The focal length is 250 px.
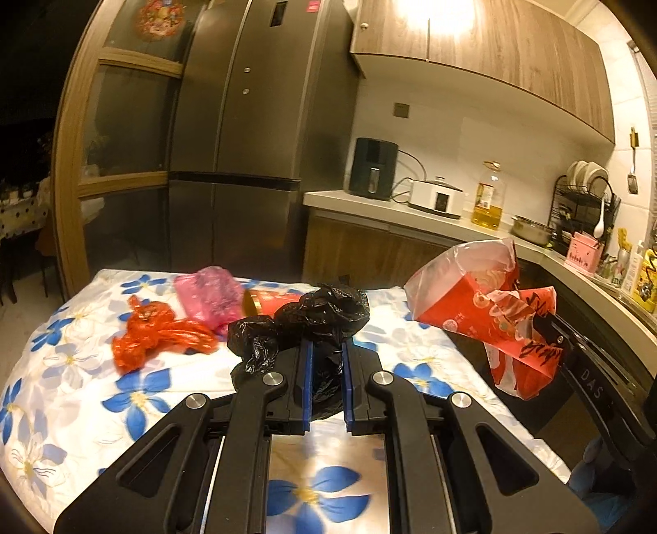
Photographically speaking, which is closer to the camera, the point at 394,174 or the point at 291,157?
the point at 291,157

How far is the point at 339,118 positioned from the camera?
1084 millimetres

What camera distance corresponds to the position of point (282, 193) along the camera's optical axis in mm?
858

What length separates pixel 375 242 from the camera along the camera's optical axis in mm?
945

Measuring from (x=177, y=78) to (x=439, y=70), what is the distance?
1.301 meters

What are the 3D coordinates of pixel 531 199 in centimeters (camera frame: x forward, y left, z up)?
(110.0, -121.1, 41.1)

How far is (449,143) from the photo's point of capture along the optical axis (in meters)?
1.183

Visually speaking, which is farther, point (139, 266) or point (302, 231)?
point (139, 266)

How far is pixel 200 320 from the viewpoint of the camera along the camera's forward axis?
0.306 metres

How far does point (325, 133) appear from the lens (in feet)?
3.249

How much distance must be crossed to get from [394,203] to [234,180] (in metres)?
0.735

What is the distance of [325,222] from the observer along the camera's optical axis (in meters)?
0.983

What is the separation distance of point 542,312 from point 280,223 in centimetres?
85.6

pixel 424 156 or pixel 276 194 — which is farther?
pixel 424 156

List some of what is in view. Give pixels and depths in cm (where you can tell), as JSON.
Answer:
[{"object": "red paper cup", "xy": [271, 301], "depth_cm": 34.6}, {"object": "crumpled black plastic bag", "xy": [315, 321], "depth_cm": 11.0}, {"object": "pink bag", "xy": [210, 297], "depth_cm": 32.6}, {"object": "flowered table", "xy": [81, 402]}, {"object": "orange bag", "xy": [152, 337], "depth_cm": 25.3}, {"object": "tall grey fridge", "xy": [246, 164], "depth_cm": 86.2}]

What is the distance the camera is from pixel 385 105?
1.226 m

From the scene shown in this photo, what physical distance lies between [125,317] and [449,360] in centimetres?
53.9

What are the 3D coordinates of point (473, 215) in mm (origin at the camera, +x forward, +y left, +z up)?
(1113, -744, 270)
